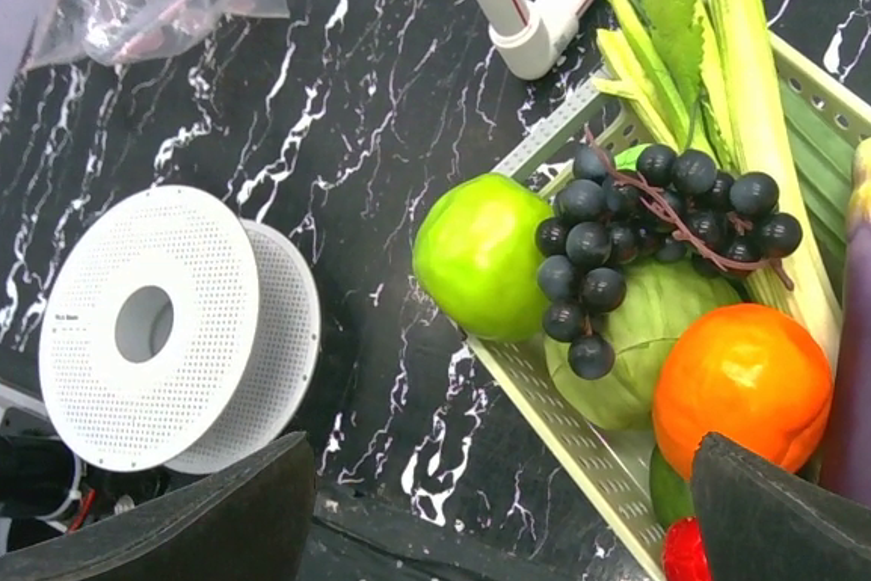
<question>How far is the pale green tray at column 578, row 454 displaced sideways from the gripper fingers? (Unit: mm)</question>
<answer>right by 37 millimeters</answer>
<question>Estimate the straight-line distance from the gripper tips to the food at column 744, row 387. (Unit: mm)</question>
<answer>136 millimeters</answer>
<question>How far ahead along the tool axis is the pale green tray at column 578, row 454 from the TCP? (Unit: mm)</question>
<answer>90 millimeters</answer>
